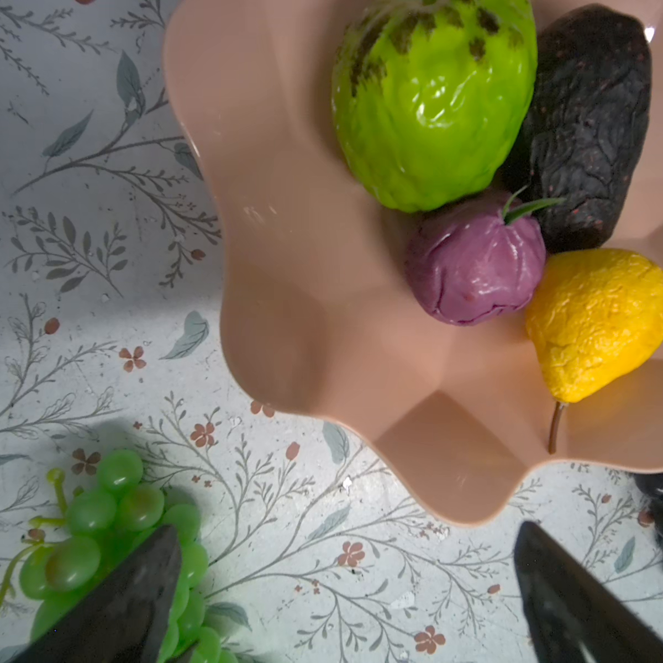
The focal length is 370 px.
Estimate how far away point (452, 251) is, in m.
0.144
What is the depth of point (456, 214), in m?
0.147
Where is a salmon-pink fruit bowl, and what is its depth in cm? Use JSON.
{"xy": [335, 348], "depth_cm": 16.0}
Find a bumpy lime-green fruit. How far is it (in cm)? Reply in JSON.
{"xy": [435, 65], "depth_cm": 11.2}
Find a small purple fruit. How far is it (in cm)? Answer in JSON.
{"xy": [475, 250], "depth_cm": 14.2}
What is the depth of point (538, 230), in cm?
14.9
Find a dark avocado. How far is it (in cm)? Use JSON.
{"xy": [578, 146], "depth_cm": 14.4}
